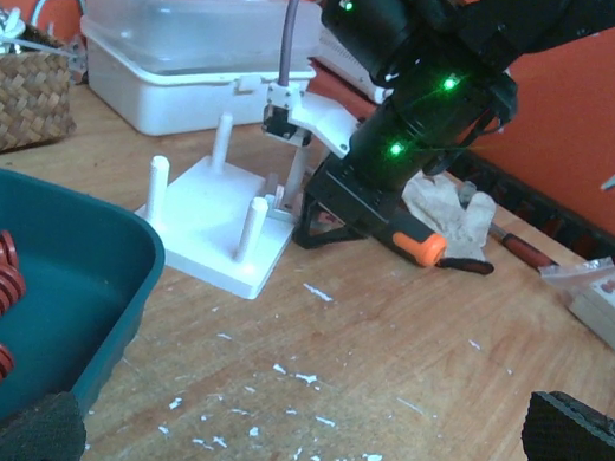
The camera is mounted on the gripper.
### What depth does the camera see the tray at (66,283) at? Tell me briefly.
The estimated depth of the tray at (66,283) from the camera is 0.309m.

### Checking: how far is pixel (153,367) from the tray at (66,283)? Tell me briefly.
The vector from pixel (153,367) to the tray at (66,283) has a length of 0.088m.

### which one closer to camera, pixel (83,199) or pixel (576,303)? Tell me briefly.
Out of pixel (83,199) and pixel (576,303), closest to the camera is pixel (83,199).

### pixel (180,266) vs pixel (445,67), which is further away
Tell me briefly.
Checking pixel (180,266) against pixel (445,67), the farther from the camera turns out to be pixel (180,266).

### Checking: how far is pixel (180,266) from pixel (576,303)? Tell me briefly.
The 3D distance between pixel (180,266) and pixel (576,303) comes to 0.394m.

### is pixel (125,281) closer than 0.6m to the camera
Answer yes or no.
Yes

### Camera-to-pixel (153,367) range? Tell me briefly.
In this image, the depth of pixel (153,367) is roughly 0.282m.

### Roughly how far is pixel (125,281) from pixel (160,336) in the actual scene? Tell me briefly.
Straight-line distance, pixel (125,281) to pixel (160,336): 0.043m.

